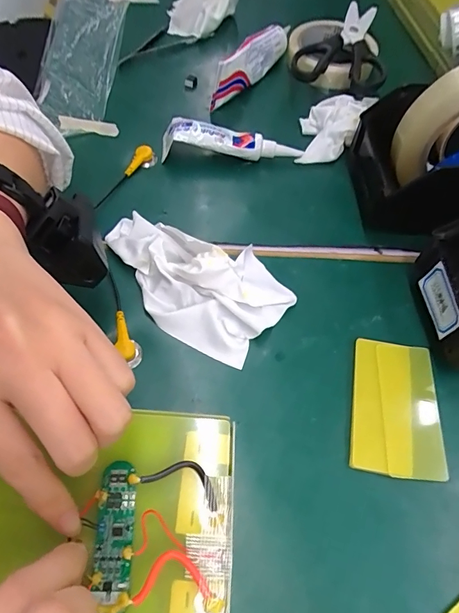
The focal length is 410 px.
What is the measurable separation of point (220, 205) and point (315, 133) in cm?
12.9

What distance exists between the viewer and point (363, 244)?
370 mm

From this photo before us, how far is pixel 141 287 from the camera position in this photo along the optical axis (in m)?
0.327

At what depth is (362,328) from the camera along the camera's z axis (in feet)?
1.073

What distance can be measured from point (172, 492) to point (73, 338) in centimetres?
9.1

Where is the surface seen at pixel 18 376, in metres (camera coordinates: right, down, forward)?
(-0.073, 0.024, 0.139)

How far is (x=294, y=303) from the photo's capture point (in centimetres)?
32.9

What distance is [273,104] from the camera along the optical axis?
48.8cm

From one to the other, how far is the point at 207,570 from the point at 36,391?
113 mm

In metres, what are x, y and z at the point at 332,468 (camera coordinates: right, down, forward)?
(0.070, 0.110, 0.276)

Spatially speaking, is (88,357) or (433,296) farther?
(433,296)

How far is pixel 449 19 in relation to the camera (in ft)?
1.437

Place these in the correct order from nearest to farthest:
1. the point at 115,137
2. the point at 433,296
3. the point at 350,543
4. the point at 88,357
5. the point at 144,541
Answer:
the point at 88,357
the point at 144,541
the point at 350,543
the point at 433,296
the point at 115,137

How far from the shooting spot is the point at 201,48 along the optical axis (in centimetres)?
52.9

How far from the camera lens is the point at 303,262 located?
14.12 inches

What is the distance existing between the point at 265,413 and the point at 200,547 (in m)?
0.120

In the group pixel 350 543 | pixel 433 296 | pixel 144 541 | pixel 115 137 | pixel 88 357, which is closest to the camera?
pixel 88 357

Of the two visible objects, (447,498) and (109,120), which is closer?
(447,498)

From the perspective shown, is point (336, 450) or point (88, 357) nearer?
point (88, 357)

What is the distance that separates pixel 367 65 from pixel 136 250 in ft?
1.133

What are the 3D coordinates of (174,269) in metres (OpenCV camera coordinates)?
(-0.042, -0.027, 0.316)

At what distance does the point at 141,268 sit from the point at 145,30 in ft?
1.235

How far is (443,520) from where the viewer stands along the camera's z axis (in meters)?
0.264
